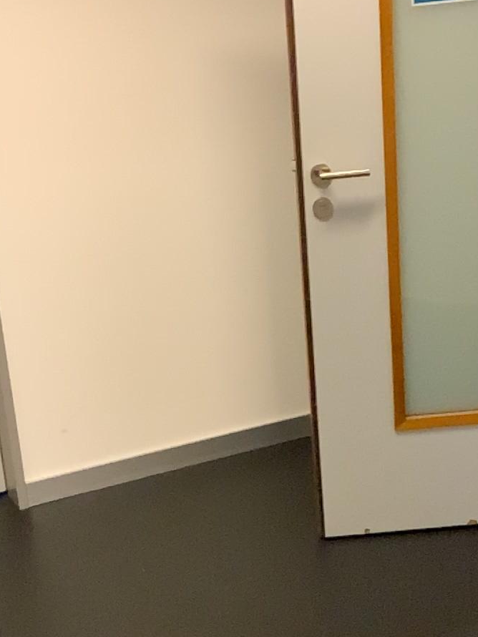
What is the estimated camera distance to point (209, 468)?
12.0 feet

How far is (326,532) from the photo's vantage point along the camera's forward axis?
122 inches

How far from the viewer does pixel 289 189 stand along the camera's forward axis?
3.47 m

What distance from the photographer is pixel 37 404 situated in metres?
3.45

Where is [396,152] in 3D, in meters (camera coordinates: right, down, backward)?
(0.40, -0.42, -2.88)

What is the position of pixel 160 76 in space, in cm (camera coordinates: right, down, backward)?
(-23, -71, -338)

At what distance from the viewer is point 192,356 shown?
364 cm

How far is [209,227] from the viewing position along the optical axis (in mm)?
3564

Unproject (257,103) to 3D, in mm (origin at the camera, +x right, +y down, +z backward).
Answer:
(56, -666, -3553)

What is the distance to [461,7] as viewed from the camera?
9.14ft

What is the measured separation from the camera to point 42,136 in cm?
326

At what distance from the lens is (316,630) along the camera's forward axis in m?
2.70
